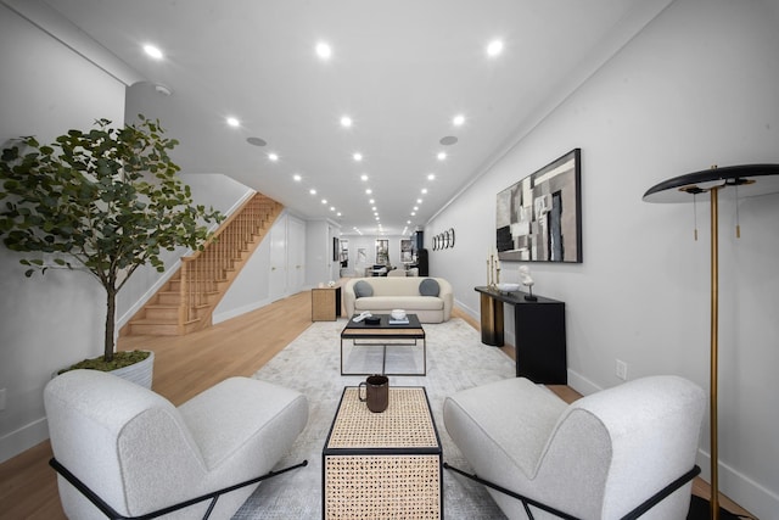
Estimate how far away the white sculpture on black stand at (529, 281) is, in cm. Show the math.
Edges: (524, 265), (531, 301)
Physical span: about 38.8 cm
Span in the image = sqrt((531 - 524)^2 + (301 - 265)^2) = 37 px
Focal length: about 260 px
Distance = focal length * physical span / span in the image = 260 * 38.8 / 37 = 272.6 cm
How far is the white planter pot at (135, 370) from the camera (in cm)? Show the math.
Edges: (110, 372), (153, 372)
Physical span: about 30.6 cm
Span in the image = 153 - 110 = 43 px
Distance = focal length * physical span / span in the image = 260 * 30.6 / 43 = 185.0 cm
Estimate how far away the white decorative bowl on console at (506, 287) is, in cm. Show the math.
Edges: (496, 287), (519, 287)
Physical span: about 28.1 cm
Span in the image = 519 - 496 = 23 px
Distance = focal length * physical span / span in the image = 260 * 28.1 / 23 = 317.7 cm
